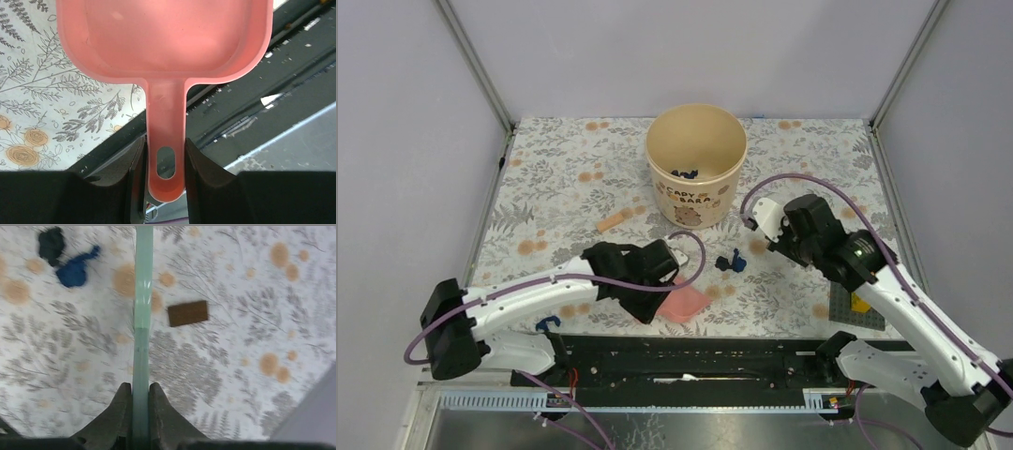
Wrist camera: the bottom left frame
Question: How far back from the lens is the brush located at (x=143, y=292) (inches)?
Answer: roughly 6.0 in

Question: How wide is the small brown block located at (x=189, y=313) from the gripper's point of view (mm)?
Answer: roughly 31 mm

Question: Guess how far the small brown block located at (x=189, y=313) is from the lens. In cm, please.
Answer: roughly 39.2 cm

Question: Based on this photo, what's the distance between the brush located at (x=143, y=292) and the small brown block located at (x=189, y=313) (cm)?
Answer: roughly 24.8 cm

